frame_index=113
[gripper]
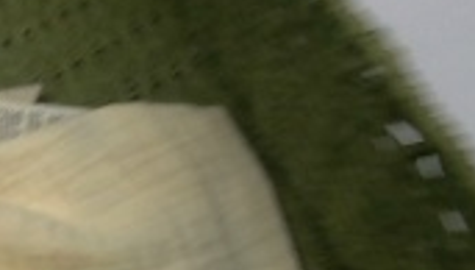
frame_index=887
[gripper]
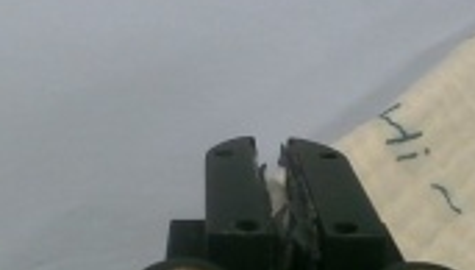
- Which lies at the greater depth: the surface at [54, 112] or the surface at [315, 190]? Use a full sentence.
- Between the surface at [54, 112] and the surface at [315, 190], the more distant from the lens is the surface at [54, 112].
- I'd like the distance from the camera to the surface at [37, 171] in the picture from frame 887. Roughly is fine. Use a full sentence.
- The camera sees the surface at [37, 171] in the picture from frame 887 at a depth of 13 centimeters.
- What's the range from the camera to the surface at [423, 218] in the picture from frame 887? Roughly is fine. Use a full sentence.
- The picture puts the surface at [423, 218] in the picture from frame 887 at a depth of 13 centimeters.
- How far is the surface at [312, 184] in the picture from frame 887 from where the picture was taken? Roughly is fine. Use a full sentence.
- The distance from the camera to the surface at [312, 184] in the picture from frame 887 is 10 centimeters.
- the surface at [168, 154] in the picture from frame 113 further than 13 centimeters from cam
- yes
